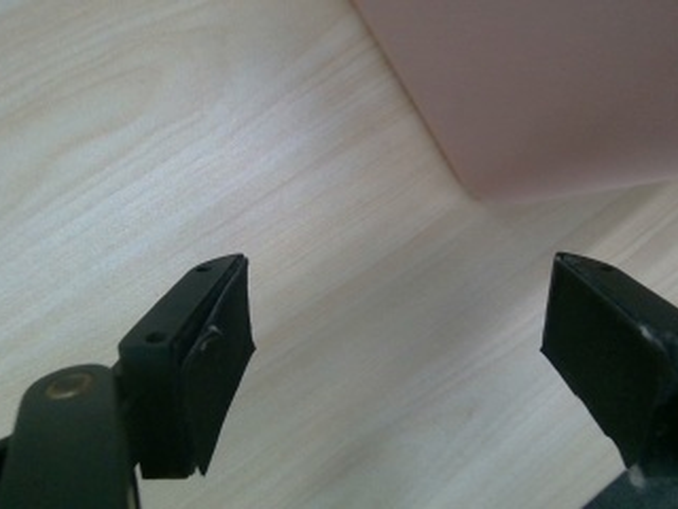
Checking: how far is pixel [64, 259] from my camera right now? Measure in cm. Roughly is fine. 17
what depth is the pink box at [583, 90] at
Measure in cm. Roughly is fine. 11
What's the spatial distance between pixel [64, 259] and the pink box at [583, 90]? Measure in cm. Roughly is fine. 17
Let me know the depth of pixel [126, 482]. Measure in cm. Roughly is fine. 5
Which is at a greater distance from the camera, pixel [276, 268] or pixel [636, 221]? pixel [636, 221]
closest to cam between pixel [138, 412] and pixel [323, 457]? pixel [138, 412]
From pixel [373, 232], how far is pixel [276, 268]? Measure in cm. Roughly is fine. 4
